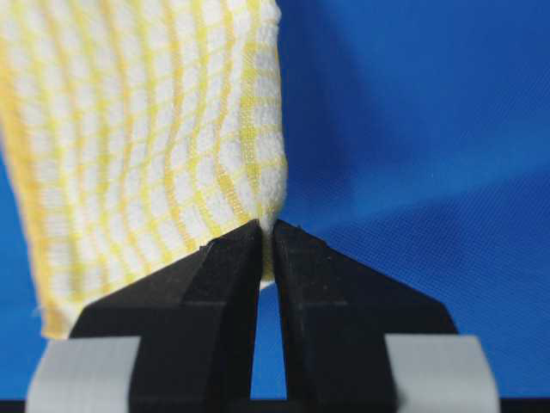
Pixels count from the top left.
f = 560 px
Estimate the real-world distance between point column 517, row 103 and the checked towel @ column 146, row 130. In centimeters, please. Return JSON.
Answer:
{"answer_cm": 14.6}
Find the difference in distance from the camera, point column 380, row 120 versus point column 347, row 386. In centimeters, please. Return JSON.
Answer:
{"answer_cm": 15.8}
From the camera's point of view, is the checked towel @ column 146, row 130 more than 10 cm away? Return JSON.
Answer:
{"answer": true}
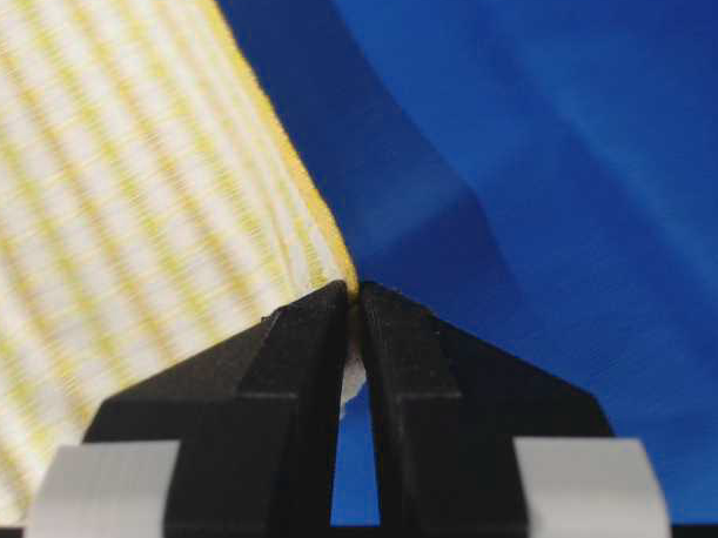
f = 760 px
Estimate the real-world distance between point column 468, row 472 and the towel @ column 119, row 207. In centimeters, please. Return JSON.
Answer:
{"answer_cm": 14.6}
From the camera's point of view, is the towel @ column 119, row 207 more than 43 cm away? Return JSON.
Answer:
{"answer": false}
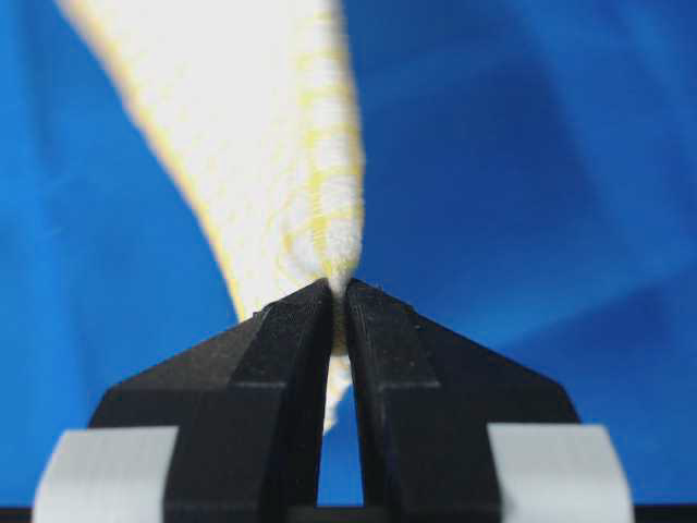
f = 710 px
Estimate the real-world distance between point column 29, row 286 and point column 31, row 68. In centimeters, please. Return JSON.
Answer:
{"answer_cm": 10.5}
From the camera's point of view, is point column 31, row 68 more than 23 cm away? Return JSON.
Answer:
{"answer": true}
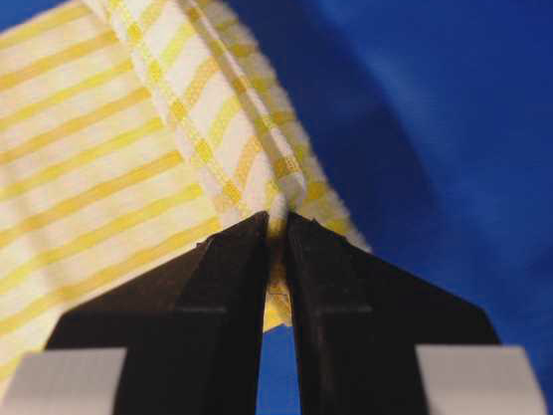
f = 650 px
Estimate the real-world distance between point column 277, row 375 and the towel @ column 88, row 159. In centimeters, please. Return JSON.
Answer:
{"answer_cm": 9.1}
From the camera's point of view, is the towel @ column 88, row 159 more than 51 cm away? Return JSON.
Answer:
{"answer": false}
